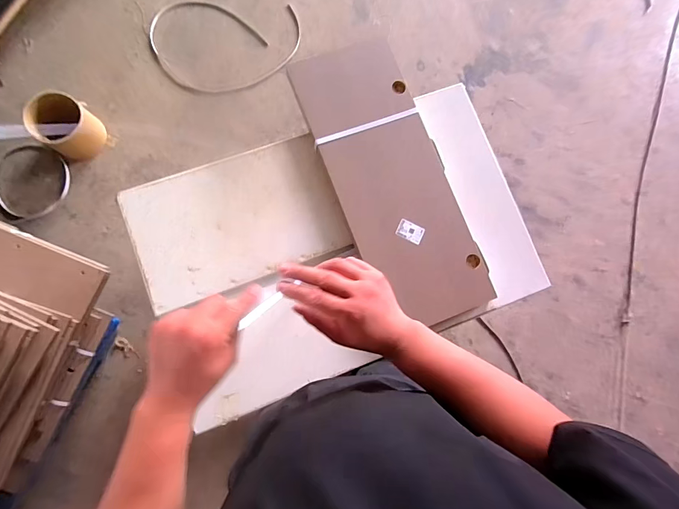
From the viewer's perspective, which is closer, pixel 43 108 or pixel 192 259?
pixel 192 259

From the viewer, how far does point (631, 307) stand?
1.723 metres

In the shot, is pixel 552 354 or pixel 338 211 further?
pixel 552 354

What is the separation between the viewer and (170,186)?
0.796m

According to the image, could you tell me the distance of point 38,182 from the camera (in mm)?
1509

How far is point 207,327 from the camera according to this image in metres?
0.380

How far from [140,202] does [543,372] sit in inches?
68.04

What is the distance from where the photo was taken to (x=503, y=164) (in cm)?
176.8

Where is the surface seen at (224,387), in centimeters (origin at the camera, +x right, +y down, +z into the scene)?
(-25.1, 28.8, 76.0)

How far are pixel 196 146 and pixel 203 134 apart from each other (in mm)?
67

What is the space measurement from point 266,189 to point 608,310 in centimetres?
176.5

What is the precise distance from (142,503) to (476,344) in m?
1.510

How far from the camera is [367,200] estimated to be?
833 millimetres

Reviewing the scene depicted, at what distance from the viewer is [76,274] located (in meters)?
1.148

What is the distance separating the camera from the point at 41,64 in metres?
1.546

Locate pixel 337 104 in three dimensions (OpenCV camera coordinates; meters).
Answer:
(-0.005, -0.362, 0.845)

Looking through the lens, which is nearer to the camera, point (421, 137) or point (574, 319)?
point (421, 137)

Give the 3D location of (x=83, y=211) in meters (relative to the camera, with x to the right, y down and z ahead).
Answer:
(-1.081, -0.180, 1.473)

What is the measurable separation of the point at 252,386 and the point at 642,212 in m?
2.148

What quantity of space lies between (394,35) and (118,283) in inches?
69.69

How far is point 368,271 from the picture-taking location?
0.431 metres

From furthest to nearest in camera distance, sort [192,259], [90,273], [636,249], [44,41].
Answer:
[636,249], [44,41], [90,273], [192,259]

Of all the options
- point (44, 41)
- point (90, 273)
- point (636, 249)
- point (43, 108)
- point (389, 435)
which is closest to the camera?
point (389, 435)
